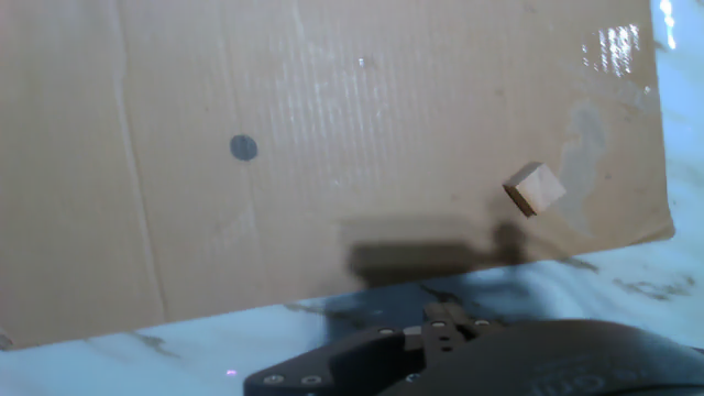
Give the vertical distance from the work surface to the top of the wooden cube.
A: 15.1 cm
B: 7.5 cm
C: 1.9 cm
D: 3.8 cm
D
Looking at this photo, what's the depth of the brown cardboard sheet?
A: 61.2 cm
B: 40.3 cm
B
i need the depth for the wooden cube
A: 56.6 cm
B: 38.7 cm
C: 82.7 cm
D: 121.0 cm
B
